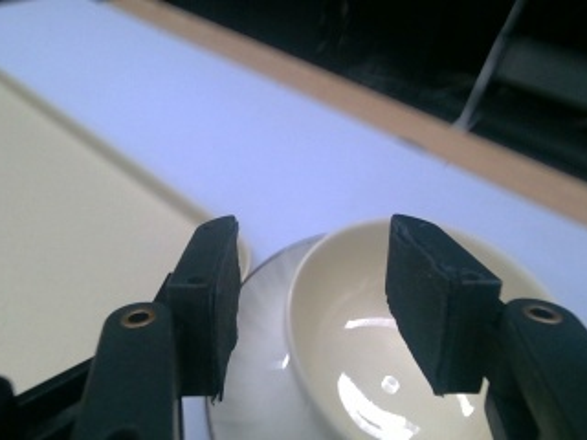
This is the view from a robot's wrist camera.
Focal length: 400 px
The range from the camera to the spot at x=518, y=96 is 1678 mm.
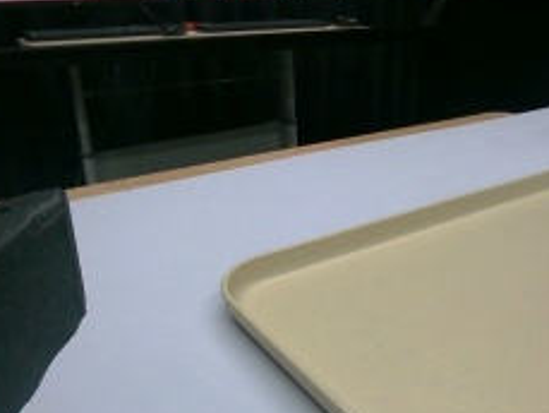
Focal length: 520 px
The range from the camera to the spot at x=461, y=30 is 1441 mm.
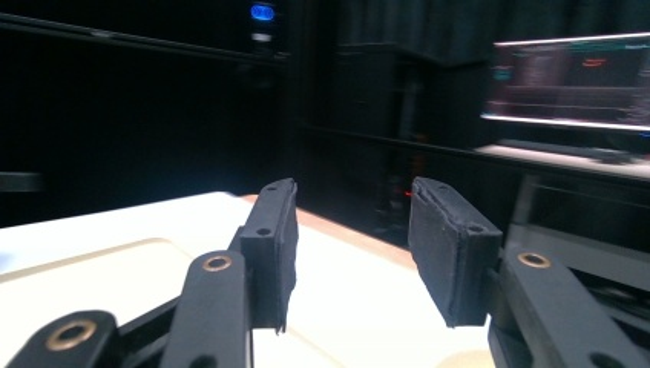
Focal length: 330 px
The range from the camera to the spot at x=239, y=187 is 1492 mm.
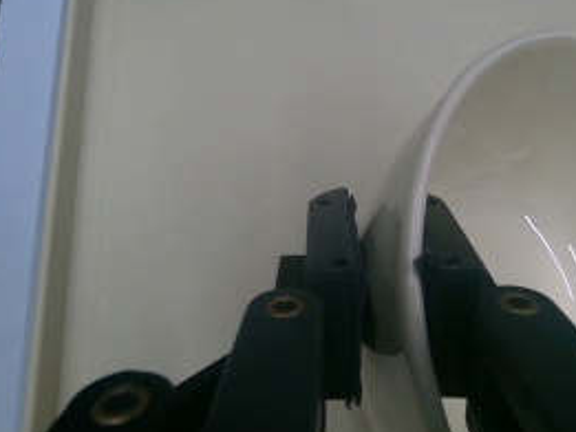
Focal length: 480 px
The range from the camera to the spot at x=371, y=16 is 219 mm.
